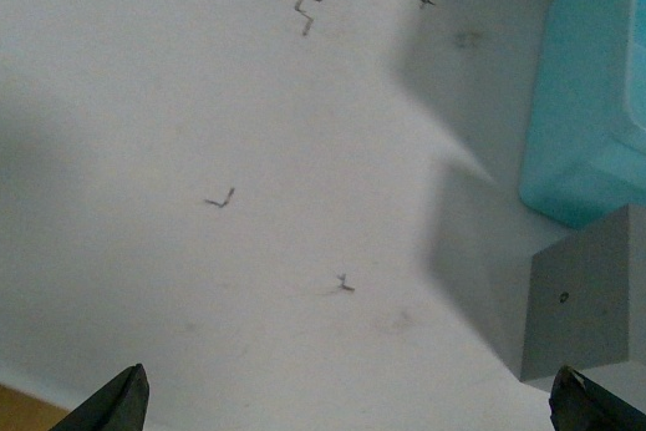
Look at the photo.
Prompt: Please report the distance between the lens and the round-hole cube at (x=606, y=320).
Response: 9.8 inches

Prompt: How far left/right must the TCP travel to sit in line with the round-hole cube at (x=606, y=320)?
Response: right 5.9 inches

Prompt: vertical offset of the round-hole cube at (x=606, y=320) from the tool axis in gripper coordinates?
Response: down 3.1 inches

